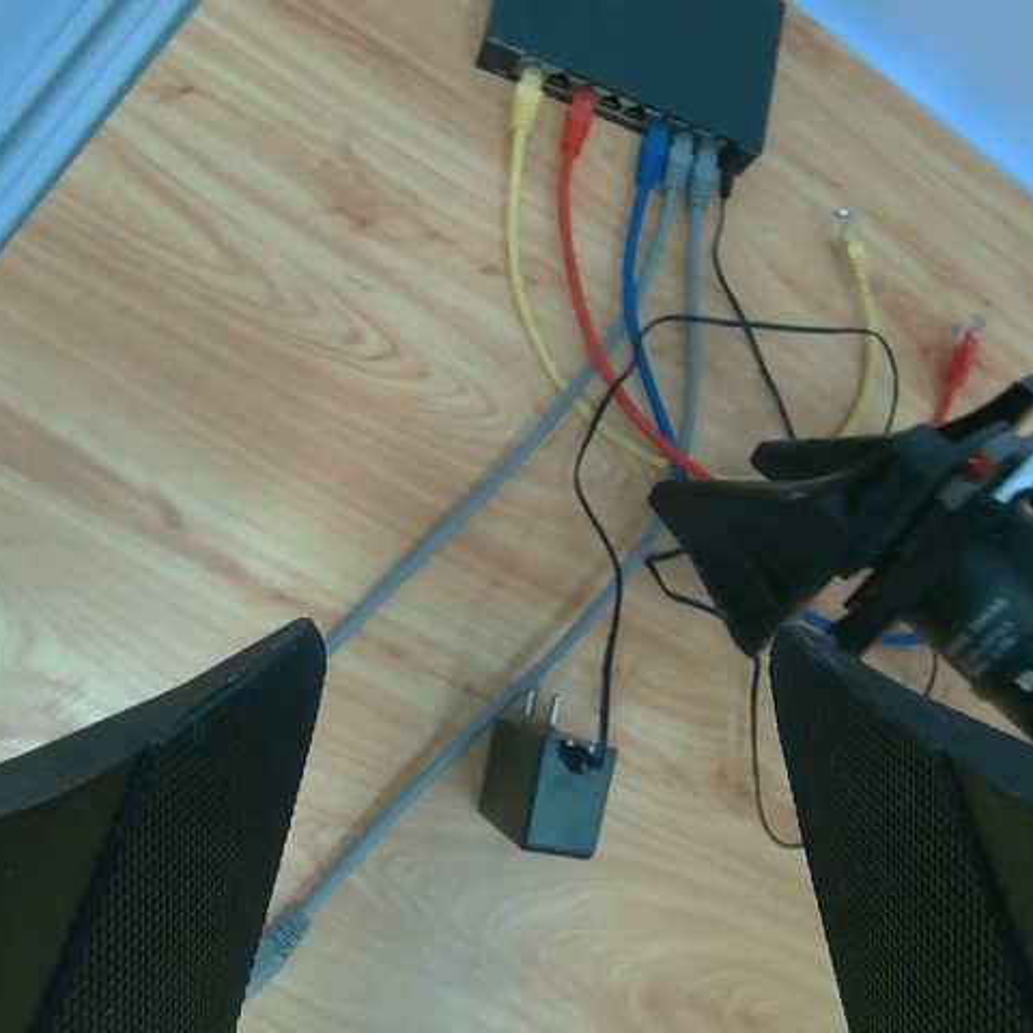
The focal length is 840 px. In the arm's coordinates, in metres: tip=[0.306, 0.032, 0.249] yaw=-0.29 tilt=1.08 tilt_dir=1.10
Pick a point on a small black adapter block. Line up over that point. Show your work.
Small black adapter block: at (545, 795)
Where the gripper would land: (375, 665)
Offset right in the image ≈ 0.055 m
Offset up in the image ≈ -0.048 m
Image right, in the arm's axes = (cos(yaw), sin(yaw)) = (cos(-0.29), sin(-0.29)) = (0.958, -0.286)
Image up, in the arm's axes = (-sin(yaw), cos(yaw)) = (0.286, 0.958)
Move = offset right * image right + offset up * image up = 0.055 * (0.958, -0.286) + (-0.048) * (0.286, 0.958) = (0.039, -0.062) m
Goal = tip + move = (0.306, 0.032) + (0.039, -0.062) = (0.345, -0.030) m
Distance to move = sqrt(0.039^2 + (-0.062)^2) = 0.073 m
Lined up already (within 0.02 m)? 0.073 >= 0.02, so no
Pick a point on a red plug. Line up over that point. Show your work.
Red plug: at (965, 354)
Where the gripper would land: (375, 665)
Offset right in the image ≈ 0.332 m
Offset up in the image ≈ 0.185 m
Image right, in the arm's axes = (cos(yaw), sin(yaw)) = (cos(-0.29), sin(-0.29)) = (0.958, -0.286)
Image up, in the arm's axes = (-sin(yaw), cos(yaw)) = (0.286, 0.958)
Move = offset right * image right + offset up * image up = 0.332 * (0.958, -0.286) + 0.185 * (0.286, 0.958) = (0.371, 0.082) m
Goal = tip + move = (0.306, 0.032) + (0.371, 0.082) = (0.677, 0.114) m
Distance to move = sqrt(0.371^2 + 0.082^2) = 0.380 m
Lined up already (within 0.02 m)? 0.380 >= 0.02, so no
